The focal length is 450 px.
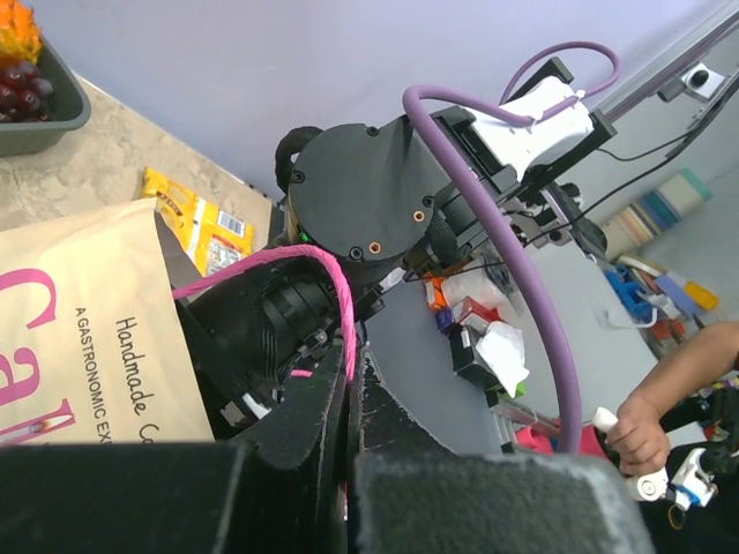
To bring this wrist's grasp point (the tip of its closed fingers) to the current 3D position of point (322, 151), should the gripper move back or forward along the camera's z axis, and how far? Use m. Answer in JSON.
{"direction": "forward", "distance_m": 0.025}

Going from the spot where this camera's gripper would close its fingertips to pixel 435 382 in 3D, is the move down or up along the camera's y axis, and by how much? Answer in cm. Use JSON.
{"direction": "down", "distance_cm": 16.5}

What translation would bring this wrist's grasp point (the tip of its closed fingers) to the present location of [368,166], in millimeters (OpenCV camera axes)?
(5, -69, 29)

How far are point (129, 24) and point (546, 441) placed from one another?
1116mm

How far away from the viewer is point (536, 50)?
0.71 m

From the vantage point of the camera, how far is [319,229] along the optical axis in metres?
0.17

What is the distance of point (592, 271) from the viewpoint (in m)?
2.71

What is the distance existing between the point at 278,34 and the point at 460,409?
0.70 metres

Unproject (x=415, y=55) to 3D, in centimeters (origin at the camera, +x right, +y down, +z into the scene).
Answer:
(6.0, -35.0, 69.7)

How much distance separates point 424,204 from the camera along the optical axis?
18.1 cm

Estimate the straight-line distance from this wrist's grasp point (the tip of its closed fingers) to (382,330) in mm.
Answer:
663

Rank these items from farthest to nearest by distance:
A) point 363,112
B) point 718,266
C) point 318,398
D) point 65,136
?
point 718,266, point 363,112, point 65,136, point 318,398

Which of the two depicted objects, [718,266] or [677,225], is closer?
[718,266]

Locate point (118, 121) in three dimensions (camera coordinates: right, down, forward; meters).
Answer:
(-0.364, -0.224, 0.627)

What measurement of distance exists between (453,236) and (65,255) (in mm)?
180

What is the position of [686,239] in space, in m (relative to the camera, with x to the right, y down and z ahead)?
(1.860, -0.247, 2.675)

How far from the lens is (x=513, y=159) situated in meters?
0.28

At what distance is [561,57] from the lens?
28.64 inches

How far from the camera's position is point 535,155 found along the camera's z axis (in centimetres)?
30.4

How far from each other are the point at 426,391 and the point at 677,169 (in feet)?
8.62

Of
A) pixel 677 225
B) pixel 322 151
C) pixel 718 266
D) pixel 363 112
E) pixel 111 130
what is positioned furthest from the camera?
pixel 677 225

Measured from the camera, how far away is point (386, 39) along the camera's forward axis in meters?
0.68

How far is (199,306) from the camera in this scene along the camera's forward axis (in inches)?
8.76

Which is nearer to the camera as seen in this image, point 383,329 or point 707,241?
point 383,329

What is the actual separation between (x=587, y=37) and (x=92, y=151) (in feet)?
2.43

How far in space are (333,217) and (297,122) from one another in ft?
2.12

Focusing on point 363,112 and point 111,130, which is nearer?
point 111,130
